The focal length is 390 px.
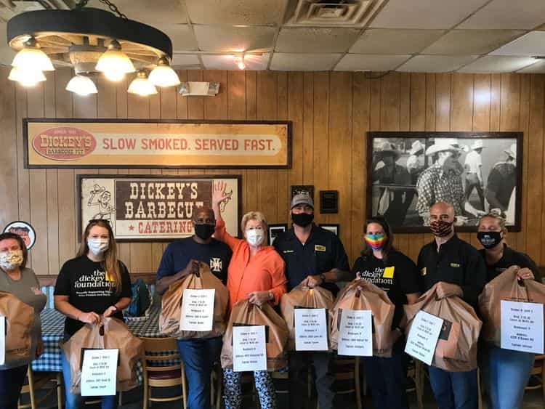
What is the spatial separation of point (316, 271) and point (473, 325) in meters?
0.96

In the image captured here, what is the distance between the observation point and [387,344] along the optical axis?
2277mm

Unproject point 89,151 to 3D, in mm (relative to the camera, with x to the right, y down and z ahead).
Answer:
(-1782, -515, 3812)

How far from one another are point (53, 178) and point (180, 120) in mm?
1351

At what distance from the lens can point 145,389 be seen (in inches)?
111

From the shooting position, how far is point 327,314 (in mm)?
2430

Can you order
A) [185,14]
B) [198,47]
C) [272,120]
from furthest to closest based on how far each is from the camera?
[272,120]
[198,47]
[185,14]

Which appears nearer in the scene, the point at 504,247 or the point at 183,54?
the point at 504,247

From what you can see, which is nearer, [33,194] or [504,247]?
[504,247]

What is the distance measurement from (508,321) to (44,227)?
392 cm

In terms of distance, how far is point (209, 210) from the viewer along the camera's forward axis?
8.63ft

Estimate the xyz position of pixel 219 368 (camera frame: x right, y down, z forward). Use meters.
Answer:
(-0.39, 1.21, 2.88)

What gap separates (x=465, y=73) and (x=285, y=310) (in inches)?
126

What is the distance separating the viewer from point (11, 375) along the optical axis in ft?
7.14

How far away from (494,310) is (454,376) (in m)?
0.45

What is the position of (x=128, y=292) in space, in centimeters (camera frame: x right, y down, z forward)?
(-89, 55, 245)

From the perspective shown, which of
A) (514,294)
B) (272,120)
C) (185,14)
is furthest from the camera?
(272,120)

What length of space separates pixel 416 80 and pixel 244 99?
1771mm

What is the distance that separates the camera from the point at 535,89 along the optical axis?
4.09 meters

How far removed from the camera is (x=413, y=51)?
3.39 m

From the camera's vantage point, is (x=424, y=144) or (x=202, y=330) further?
(x=424, y=144)

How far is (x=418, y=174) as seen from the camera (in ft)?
13.2

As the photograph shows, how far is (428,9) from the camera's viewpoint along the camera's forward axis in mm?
2582
